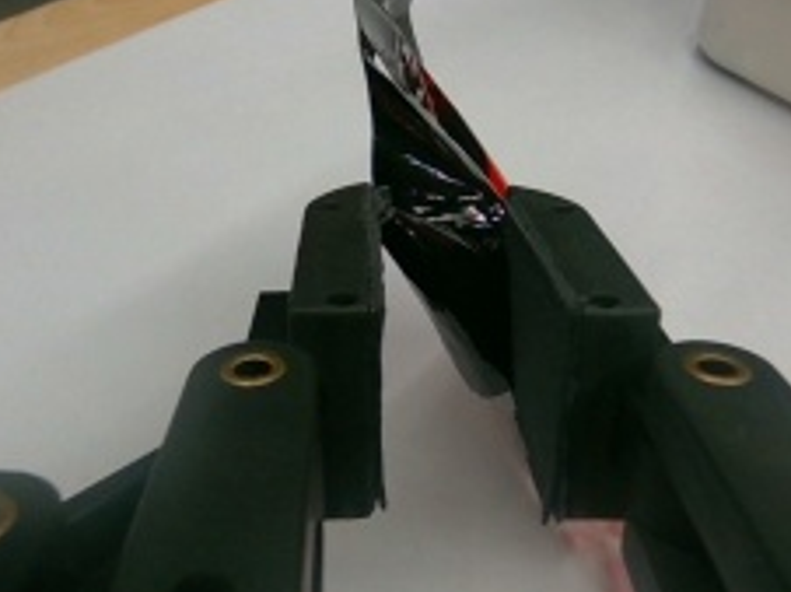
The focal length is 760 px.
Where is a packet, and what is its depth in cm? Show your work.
Location: (435, 173)
Edges: (371, 153), (471, 135)
Apparent size = √((471 - 371)² + (153 - 135)²) = 102 px
Physical size ≈ 1.7 cm
Distance from the camera = focal length · physical size / apparent size = 760 · 1.7 / 102 = 12.7 cm
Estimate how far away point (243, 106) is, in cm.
29.8
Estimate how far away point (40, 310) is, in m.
0.232
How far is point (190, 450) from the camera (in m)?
0.067
